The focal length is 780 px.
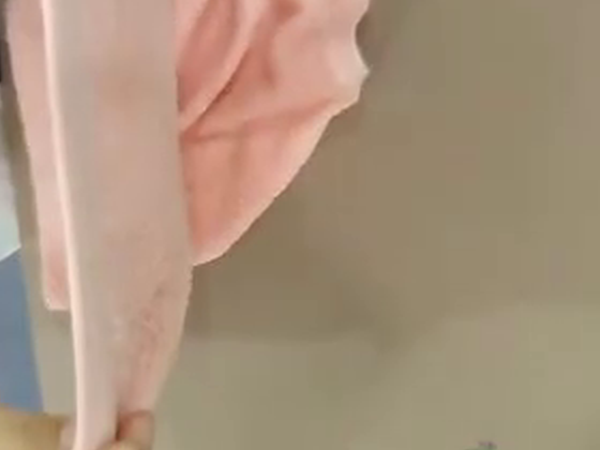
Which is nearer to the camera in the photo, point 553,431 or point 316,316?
point 553,431

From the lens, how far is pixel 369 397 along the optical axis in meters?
0.629

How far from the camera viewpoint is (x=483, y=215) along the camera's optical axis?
58.9 centimetres

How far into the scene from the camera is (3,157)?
0.721 metres

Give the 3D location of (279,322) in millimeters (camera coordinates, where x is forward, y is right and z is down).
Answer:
(648, -17, 81)

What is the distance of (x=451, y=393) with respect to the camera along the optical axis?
608 mm

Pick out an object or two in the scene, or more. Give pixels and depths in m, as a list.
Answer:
- desk [476,163]: 0.588 m

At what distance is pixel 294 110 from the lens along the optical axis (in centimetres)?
60.0

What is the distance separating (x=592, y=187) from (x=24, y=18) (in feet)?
1.748

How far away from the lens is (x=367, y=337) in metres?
0.626

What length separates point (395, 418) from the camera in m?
0.624

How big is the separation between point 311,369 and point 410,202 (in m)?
0.162

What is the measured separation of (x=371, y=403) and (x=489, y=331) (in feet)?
0.379

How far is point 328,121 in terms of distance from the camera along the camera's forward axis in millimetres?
618

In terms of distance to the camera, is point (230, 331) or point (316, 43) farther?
point (230, 331)

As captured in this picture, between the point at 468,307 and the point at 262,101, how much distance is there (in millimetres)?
227

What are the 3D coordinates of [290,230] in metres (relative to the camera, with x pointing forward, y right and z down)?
(0.638, -0.008, 0.004)
